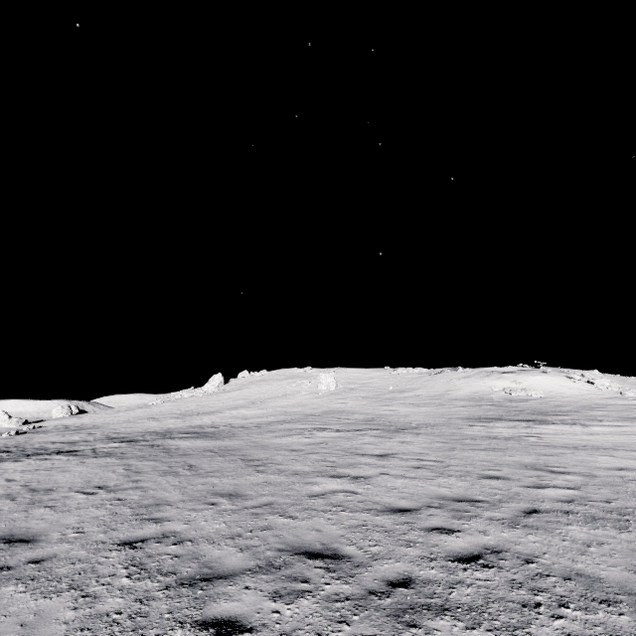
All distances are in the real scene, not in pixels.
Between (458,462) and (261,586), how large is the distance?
29.0 feet

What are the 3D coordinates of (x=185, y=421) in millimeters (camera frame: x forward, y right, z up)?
(30875, -12881, -10083)

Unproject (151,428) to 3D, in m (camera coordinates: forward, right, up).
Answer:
(27.06, -14.17, -9.43)

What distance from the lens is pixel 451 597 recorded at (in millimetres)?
4016

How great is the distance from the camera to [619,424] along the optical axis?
1767cm

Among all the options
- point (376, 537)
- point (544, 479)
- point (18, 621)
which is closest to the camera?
point (18, 621)

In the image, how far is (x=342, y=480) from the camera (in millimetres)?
9406

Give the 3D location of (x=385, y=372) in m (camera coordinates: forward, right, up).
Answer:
(53.59, 11.30, -9.13)

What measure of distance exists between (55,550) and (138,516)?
1.66 m

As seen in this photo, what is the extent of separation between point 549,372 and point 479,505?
1347 inches

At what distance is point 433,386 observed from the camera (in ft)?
124

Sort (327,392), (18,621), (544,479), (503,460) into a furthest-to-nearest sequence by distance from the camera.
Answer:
(327,392), (503,460), (544,479), (18,621)

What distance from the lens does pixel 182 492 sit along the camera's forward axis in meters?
8.80

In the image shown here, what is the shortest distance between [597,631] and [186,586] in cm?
493

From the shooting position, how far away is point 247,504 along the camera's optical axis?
7680 millimetres

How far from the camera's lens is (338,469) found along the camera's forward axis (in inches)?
418

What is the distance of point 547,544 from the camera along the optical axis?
5328 mm

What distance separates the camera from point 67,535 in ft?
20.5

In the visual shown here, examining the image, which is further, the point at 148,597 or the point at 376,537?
the point at 376,537

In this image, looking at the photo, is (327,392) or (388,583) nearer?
(388,583)

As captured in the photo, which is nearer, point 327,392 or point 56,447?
point 56,447

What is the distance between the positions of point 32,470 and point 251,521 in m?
11.2

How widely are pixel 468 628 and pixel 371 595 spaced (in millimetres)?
1161
